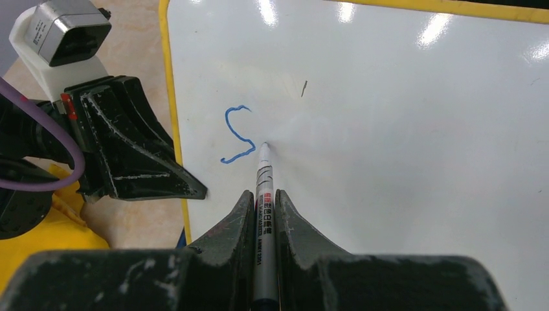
Question: camera to the surface at 297,43 distance pls
[centimetres] Reply in plain English.
Answer: The surface at 297,43 sits about 17.2 cm away.

Question: The surface at 141,282 is how far from the camera, in centimetres? Reply in plain English.
Answer: Roughly 3.1 cm.

Question: Where along the depth axis is the surface at 333,14, counting from the camera, in centimetres? Reply in plain English.
Answer: Depth: 15.9 cm.

Question: I need to know which is nearer the camera, the surface at 327,71 or the surface at 180,131. Reply in plain English.
Answer: The surface at 327,71 is closer.

Question: Give me the range from the camera to the surface at 493,60. [centimetres] Reply in plain English.
Answer: Estimated at 14.6 cm.

